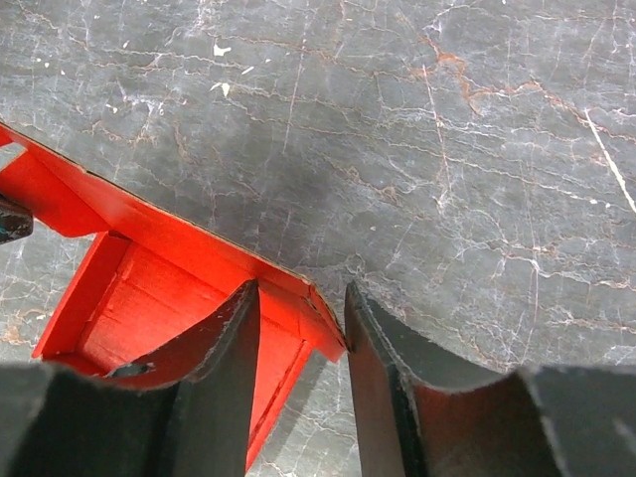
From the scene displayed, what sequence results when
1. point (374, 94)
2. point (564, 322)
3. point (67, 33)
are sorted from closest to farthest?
point (564, 322) < point (374, 94) < point (67, 33)

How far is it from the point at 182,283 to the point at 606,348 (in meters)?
0.227

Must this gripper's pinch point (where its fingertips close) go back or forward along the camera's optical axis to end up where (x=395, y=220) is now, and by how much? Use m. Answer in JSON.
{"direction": "forward", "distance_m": 0.088}

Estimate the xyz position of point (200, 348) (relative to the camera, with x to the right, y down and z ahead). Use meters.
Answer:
(-0.024, 0.022, 0.086)

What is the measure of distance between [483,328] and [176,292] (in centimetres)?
16.9

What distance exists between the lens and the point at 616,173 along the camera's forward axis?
22.7cm

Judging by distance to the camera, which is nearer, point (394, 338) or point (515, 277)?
point (394, 338)

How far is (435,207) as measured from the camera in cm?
23.5

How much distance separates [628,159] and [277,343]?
8.20 inches

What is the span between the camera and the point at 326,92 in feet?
0.819

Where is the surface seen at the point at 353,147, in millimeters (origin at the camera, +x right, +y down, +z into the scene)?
(20, -51, 244)

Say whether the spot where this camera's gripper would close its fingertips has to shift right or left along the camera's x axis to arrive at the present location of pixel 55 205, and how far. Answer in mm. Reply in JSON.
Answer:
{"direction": "left", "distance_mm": 111}

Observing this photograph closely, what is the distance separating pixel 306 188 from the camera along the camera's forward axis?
245mm

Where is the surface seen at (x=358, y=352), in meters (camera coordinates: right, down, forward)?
(0.010, 0.028, 0.107)

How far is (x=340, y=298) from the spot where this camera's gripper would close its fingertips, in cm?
8.9

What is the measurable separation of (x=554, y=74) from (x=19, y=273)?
0.334 metres

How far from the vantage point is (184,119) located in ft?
0.847

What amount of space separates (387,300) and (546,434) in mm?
203

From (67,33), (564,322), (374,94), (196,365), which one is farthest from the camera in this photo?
(67,33)

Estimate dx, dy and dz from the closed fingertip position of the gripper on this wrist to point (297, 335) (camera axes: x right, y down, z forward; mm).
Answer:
(-5, 34, 76)

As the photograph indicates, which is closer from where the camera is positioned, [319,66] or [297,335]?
[297,335]

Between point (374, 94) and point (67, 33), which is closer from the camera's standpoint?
point (374, 94)

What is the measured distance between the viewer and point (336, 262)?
23.8 centimetres

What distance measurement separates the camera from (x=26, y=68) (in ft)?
0.903

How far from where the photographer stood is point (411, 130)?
24.2cm

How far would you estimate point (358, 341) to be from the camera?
0.107 m

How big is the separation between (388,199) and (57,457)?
0.713 feet
